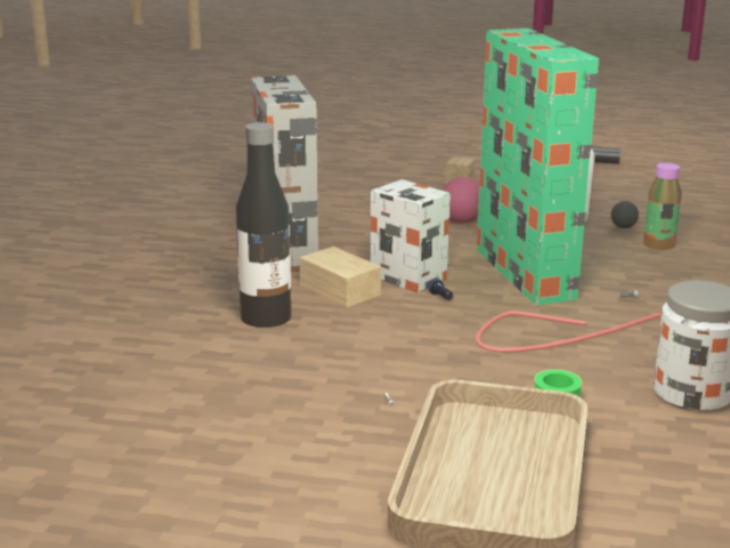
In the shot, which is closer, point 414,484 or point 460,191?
point 414,484

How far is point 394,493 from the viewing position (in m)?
0.919

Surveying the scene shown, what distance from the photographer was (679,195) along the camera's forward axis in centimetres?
147.6

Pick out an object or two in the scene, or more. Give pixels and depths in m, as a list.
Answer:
- ball (463,199): 1.553 m
- tray (491,469): 0.994 m
- jar (699,345): 1.063 m
- bottle (663,208): 1.478 m

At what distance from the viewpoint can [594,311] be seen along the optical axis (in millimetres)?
1316

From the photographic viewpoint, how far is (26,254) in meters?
1.477

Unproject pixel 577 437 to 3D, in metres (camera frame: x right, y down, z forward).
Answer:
(0.203, 0.156, 1.044)

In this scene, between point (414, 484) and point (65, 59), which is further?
point (65, 59)

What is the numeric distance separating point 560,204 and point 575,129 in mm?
91

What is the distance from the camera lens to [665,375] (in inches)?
43.27

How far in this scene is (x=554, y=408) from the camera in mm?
1083

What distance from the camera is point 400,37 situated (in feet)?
9.482

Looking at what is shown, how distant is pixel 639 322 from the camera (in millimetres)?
1282

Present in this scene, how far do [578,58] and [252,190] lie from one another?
39.3 cm

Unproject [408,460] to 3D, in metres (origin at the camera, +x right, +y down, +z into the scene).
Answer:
(0.039, 0.164, 0.966)

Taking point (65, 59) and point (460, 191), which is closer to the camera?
point (460, 191)

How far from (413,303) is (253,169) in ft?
0.873

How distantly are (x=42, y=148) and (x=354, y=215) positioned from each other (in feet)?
2.094
